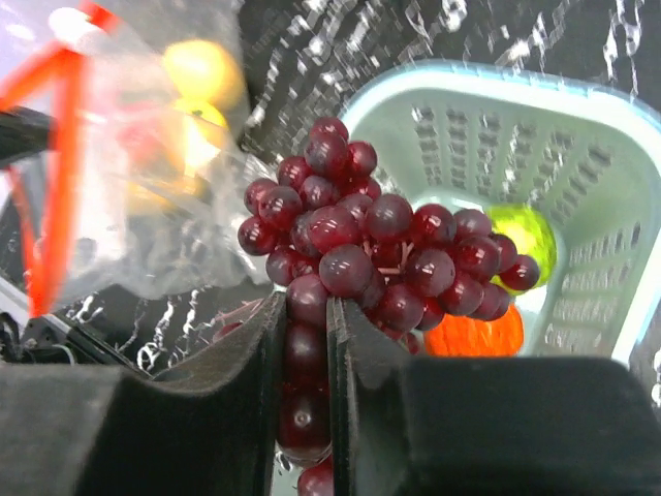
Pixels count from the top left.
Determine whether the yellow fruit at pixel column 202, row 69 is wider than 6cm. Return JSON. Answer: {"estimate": true}
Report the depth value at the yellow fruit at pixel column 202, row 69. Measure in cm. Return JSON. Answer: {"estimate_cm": 43.3}
